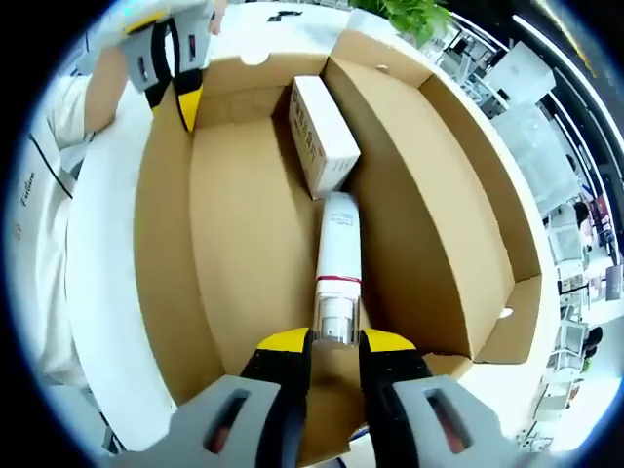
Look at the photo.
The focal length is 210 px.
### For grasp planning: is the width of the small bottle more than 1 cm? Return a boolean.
true

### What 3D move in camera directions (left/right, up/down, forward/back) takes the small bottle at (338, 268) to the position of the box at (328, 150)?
left 0.7 cm / up 8.0 cm / forward 0.8 cm

